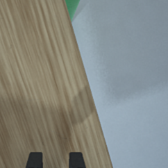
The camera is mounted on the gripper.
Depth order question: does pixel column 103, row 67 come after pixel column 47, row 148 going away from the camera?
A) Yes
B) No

A)

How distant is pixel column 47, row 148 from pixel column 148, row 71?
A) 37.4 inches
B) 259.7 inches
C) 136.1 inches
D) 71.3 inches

A)

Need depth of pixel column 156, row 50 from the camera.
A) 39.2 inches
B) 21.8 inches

A)

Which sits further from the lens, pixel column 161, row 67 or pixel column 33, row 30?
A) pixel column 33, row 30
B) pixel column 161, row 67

B)

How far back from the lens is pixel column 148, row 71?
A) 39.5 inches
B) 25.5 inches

A)

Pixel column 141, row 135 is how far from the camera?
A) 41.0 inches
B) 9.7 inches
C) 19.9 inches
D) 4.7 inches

A)

